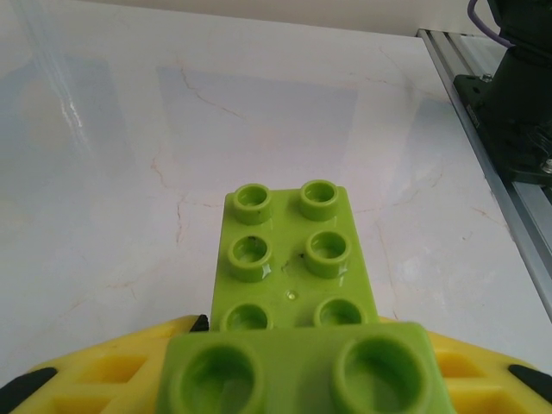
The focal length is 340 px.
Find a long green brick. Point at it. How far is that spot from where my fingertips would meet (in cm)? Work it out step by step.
Where the fingertips would meet: at (282, 332), depth ~ 9.4 cm
Long green brick: at (293, 250), depth ~ 8.2 cm
Ahead = object depth - fingertip depth = 8.2 - 9.4 = -1.2 cm
Right of the fingertips ~ 0.3 cm
Down from the fingertips ~ -2.4 cm
Distance = sqrt(ahead**2 + right**2 + down**2) = sqrt((-1.2)**2 + 0.3**2 + (-2.4)**2) = 2.7 cm
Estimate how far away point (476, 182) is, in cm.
27.0
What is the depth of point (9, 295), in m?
0.177
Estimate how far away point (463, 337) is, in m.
0.175
